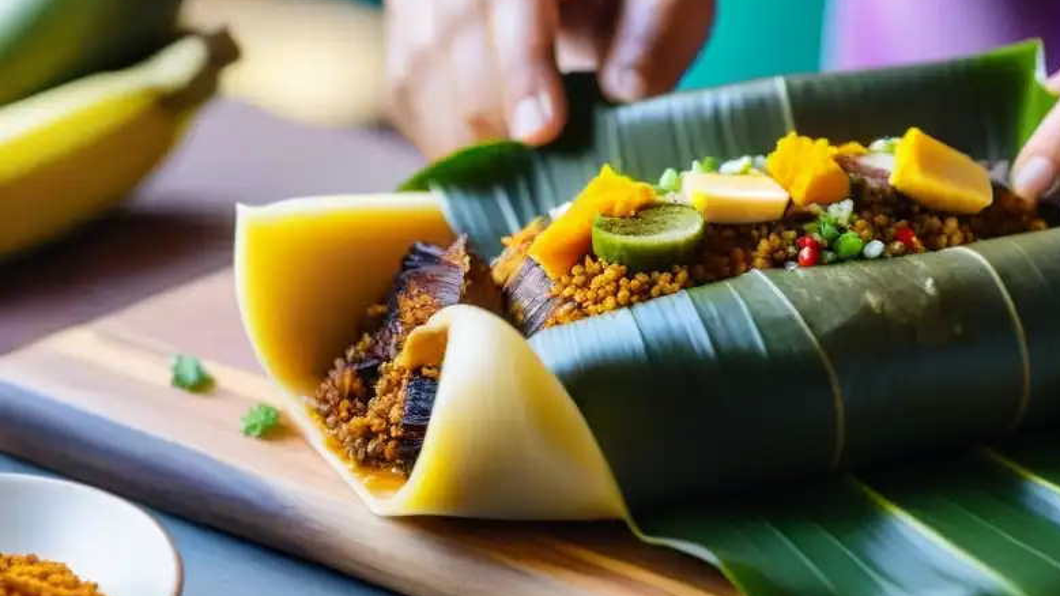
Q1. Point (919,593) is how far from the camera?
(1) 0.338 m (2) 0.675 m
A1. (2) 0.675 m

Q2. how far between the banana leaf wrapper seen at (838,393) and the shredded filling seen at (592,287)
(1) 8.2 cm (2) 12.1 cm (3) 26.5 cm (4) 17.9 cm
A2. (1) 8.2 cm

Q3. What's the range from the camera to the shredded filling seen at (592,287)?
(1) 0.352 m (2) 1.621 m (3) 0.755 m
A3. (3) 0.755 m

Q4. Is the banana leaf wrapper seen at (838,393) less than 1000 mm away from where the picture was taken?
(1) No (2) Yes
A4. (2) Yes

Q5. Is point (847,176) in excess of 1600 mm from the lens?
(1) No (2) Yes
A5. (1) No

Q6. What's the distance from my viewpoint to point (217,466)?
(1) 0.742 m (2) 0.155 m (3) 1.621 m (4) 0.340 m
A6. (1) 0.742 m

